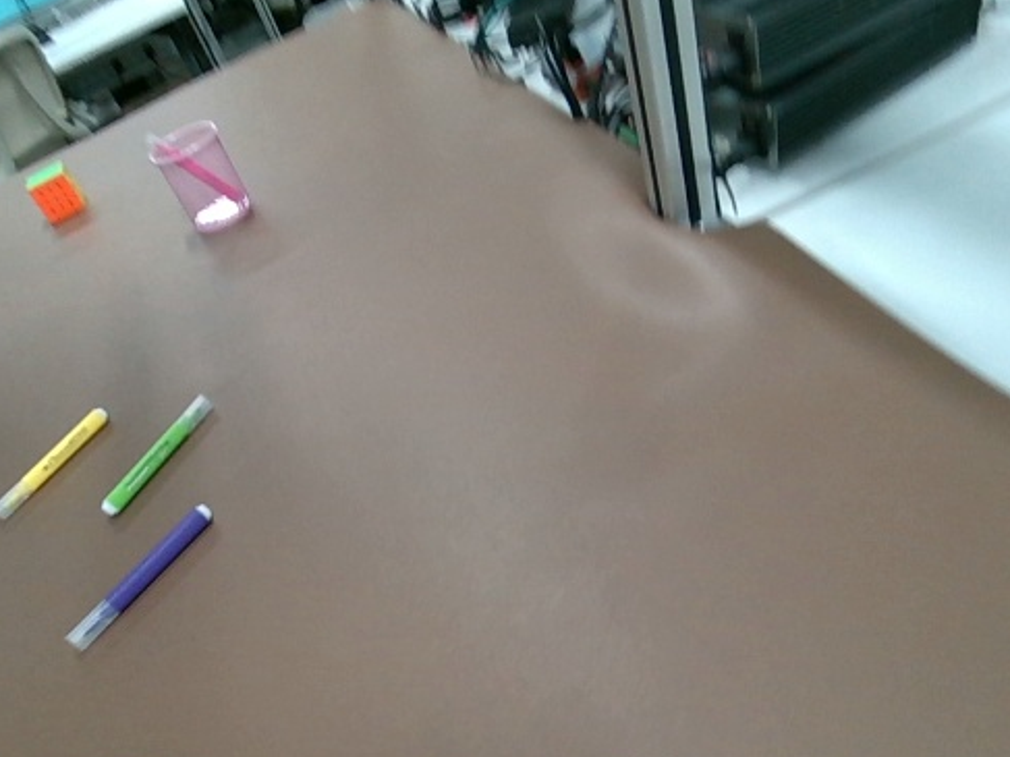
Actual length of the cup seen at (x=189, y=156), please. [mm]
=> 126 mm
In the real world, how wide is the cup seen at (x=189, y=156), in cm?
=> 7.7 cm
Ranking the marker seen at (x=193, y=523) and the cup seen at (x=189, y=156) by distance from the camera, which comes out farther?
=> the cup
